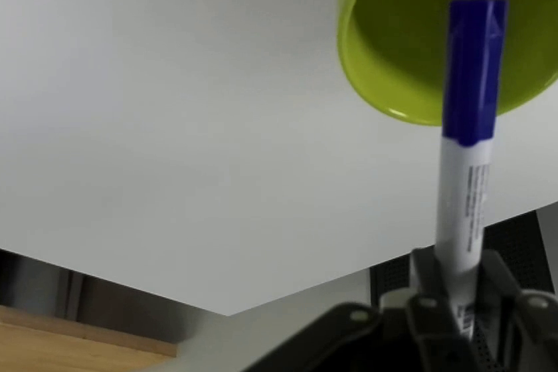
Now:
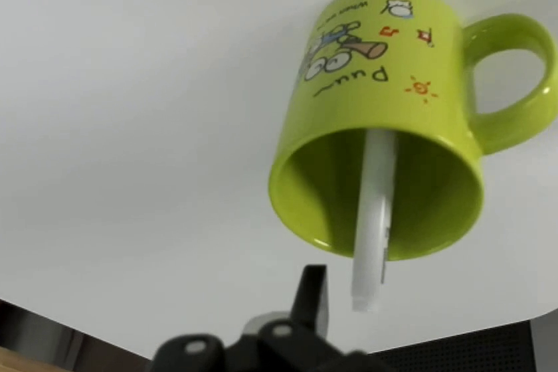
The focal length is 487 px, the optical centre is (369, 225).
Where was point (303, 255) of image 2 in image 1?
[314, 154]
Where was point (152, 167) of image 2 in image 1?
[134, 56]
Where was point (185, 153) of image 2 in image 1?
[171, 33]
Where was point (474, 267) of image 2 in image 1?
[499, 149]
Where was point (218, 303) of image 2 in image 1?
[224, 223]
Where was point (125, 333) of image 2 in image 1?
[128, 269]
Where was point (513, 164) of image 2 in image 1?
hidden
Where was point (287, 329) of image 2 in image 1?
on the gripper
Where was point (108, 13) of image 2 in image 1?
out of view
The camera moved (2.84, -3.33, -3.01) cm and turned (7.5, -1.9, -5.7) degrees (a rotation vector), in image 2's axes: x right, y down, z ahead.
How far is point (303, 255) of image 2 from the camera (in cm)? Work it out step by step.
Same point in image 1: (314, 154)
Lens distortion: small
Corrected for the turn = (314, 154) rotated by (-7.5, 1.9, 5.7) degrees = (335, 214)
Disparity in y = 214 - 255 = -41 px
Pixels from centre = 214 - 225 = -11 px
Depth = (focal length × move down - pixels from centre × move ahead) / disparity = (487 × (-3.33) - (-11) × (-3.01)) / (-41) = (-1621.71 - 33.11) / (-41) = -1654.82 / (-41) = 40.4 cm
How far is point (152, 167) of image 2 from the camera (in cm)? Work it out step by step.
Same point in image 1: (134, 56)
Lens distortion: small
Corrected for the turn = (134, 56) rotated by (-7.5, 1.9, 5.7) degrees = (176, 106)
Disparity in y = 106 - 167 = -61 px
Pixels from centre = 106 - 225 = -119 px
Depth = (focal length × move down - pixels from centre × move ahead) / disparity = (487 × (-3.33) - (-119) × (-3.01)) / (-61) = (-1621.71 - 358.19) / (-61) = -1979.9 / (-61) = 32.5 cm
